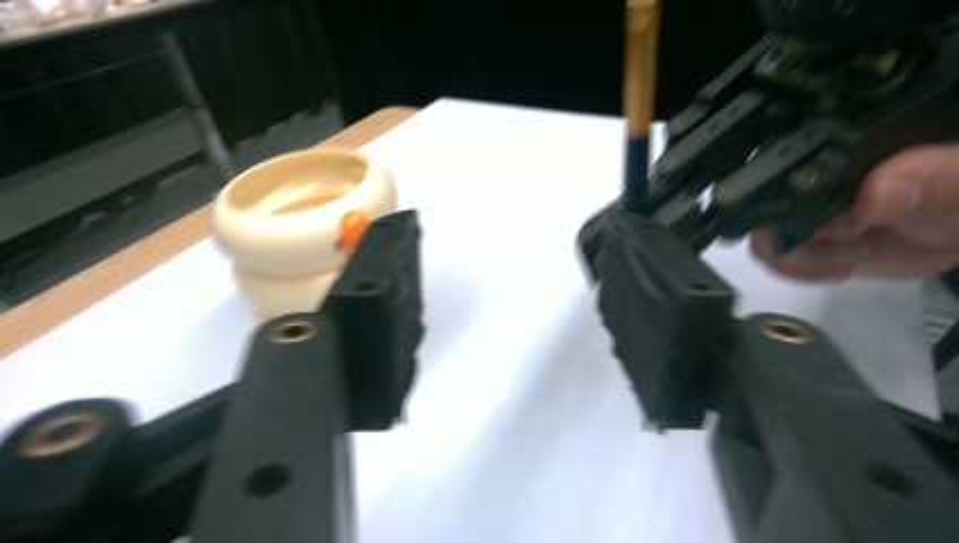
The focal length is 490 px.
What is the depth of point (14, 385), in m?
0.30
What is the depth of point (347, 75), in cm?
151.4
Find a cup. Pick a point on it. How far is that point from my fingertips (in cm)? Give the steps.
Where the fingertips would meet: pixel (523, 280), depth ≈ 11.2 cm
Cup: pixel (295, 227), depth ≈ 24.0 cm
Forward = object depth − fingertip depth = 24.0 − 11.2 = 12.8 cm
Right of the fingertips ≈ -10.0 cm
Down from the fingertips ≈ -2.4 cm
Distance = √(forward² + right² + down²) = √(12.8² + (-10.0)² + (-2.4)²) = 16.4 cm
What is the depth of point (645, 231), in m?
0.10
